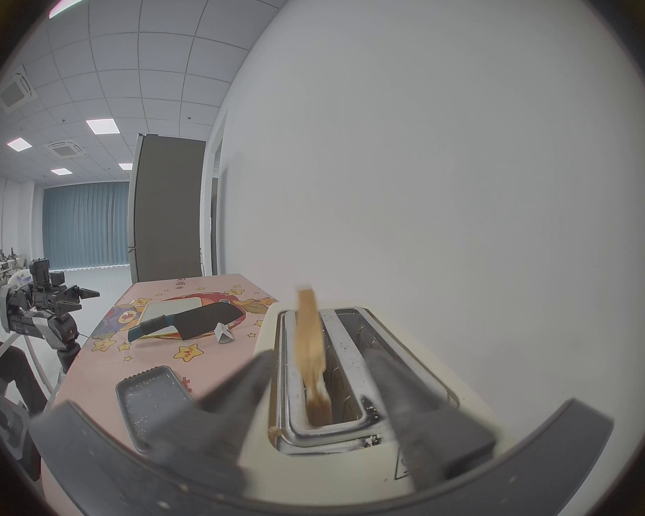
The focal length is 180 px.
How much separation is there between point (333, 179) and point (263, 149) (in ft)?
1.71

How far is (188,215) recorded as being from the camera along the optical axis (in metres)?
1.08

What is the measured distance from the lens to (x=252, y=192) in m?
0.81

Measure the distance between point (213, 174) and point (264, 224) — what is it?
3072 millimetres

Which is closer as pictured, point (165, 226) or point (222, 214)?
point (165, 226)

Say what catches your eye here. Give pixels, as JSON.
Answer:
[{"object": "toaster", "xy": [336, 474]}, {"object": "bread", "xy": [310, 355]}]

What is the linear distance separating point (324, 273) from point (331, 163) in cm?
26.4

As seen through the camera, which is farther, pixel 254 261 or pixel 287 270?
pixel 254 261

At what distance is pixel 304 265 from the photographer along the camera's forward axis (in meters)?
0.50

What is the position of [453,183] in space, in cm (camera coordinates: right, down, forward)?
(18.4, -10.6, 21.2)

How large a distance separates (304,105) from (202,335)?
717 millimetres

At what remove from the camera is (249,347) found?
0.35 meters

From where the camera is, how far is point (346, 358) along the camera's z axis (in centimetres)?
9.7

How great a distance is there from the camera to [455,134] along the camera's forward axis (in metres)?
0.20

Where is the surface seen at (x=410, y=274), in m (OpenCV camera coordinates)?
(0.139, 0.026, 0.272)

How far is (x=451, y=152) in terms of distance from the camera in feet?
0.68

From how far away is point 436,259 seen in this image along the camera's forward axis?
0.24 m

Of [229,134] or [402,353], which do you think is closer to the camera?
[402,353]
